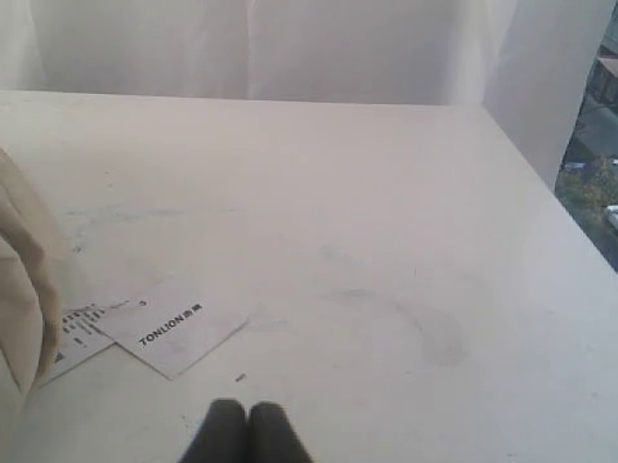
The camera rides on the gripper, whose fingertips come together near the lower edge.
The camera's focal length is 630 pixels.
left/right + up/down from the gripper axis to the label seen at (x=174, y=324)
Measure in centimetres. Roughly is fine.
left: 4, down: 9
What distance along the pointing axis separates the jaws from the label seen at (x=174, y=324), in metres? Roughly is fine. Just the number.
0.25
